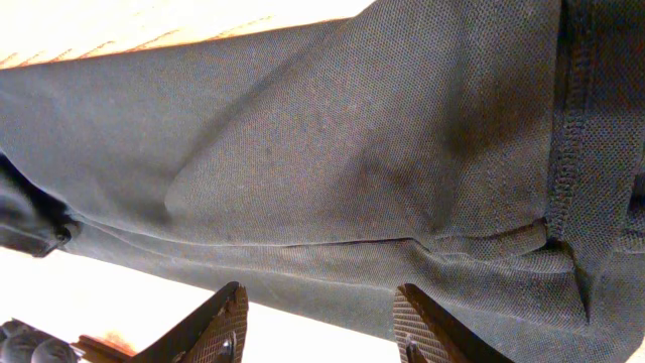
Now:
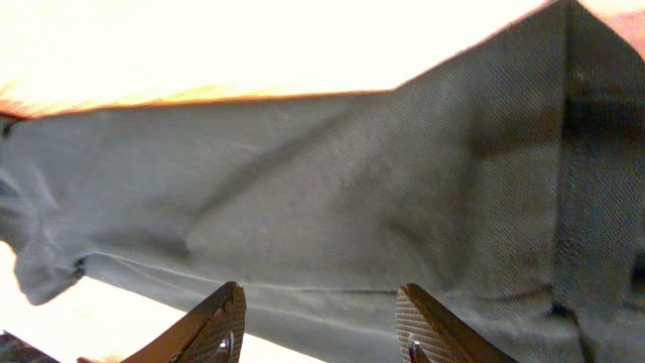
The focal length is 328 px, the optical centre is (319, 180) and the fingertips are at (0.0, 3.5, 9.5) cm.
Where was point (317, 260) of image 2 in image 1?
[300, 213]
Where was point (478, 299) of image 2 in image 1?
[468, 239]
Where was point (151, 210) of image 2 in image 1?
[125, 173]
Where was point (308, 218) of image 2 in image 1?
[286, 167]
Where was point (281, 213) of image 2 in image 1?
[257, 163]
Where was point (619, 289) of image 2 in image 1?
[617, 215]
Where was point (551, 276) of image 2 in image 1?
[545, 209]
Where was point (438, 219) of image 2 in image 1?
[423, 156]
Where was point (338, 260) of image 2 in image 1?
[321, 211]
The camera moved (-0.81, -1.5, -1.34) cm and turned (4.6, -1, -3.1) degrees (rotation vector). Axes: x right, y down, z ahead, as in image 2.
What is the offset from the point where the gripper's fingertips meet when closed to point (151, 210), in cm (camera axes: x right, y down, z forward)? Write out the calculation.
Match in image 1: (125, 173)
Lens distortion: small
Corrected for the turn = (125, 173) rotated by (-4.6, 1, 3.1) degrees = (133, 189)
Disparity in y = 189 - 210 = -21 px
Pixels from centre = 189 - 180 = 9 px
Depth = (focal length * move down - pixels from centre * move ahead) / disparity = (328 * (-1.5) - 9 * (-1.34)) / (-21) = (-492 - (-12.06)) / (-21) = -479.94 / (-21) = 22.9 cm
Right of the camera = (x - centre x) * depth / focal length = (151 - 319) * 22.9 / 328 = -11.7 cm
Down from the camera = (y - centre y) * depth / focal length = (210 - 180) * 22.9 / 328 = 2.1 cm
Offset = (right, down, depth) - fingertips = (-11.7, 2.1, 22.9) - (0.0, 3.5, 9.5) = (-11.7, -1.4, 13.4) cm
Would the fingertips close on that exact spot? no
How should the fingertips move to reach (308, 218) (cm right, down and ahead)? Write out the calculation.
Match in image 1: (286, 167)
Lens distortion: small
Corrected for the turn = (286, 167) rotated by (-4.6, 1, 3.1) degrees = (292, 192)
Disparity in y = 192 - 218 = -26 px
Pixels from centre = 192 - 180 = 12 px
Depth = (focal length * move down - pixels from centre * move ahead) / disparity = (328 * (-1.5) - 12 * (-1.34)) / (-26) = (-492 - (-16.08)) / (-26) = -475.92 / (-26) = 18.3 cm
Right of the camera = (x - centre x) * depth / focal length = (308 - 319) * 18.3 / 328 = -0.6 cm
Down from the camera = (y - centre y) * depth / focal length = (218 - 180) * 18.3 / 328 = 2.1 cm
Offset = (right, down, depth) - fingertips = (-0.6, 2.1, 18.3) - (0.0, 3.5, 9.5) = (-0.6, -1.4, 8.8) cm
Would the fingertips close on that exact spot? no
